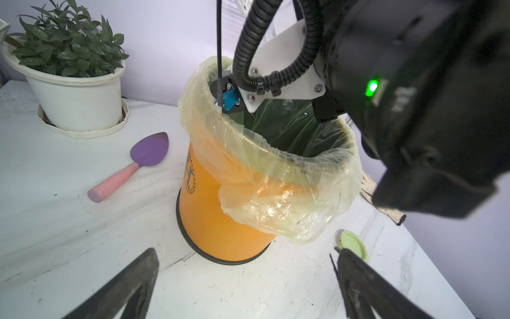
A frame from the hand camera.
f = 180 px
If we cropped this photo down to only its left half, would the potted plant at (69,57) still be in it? Yes.
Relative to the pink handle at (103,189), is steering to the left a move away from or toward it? Toward.
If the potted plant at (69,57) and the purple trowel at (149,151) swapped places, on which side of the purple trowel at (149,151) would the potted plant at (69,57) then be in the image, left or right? Right.
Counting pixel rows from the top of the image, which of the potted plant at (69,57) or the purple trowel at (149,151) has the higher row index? The purple trowel.
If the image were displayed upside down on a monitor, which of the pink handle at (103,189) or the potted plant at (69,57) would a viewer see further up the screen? The pink handle.
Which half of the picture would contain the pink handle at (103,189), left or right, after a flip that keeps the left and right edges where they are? Left.
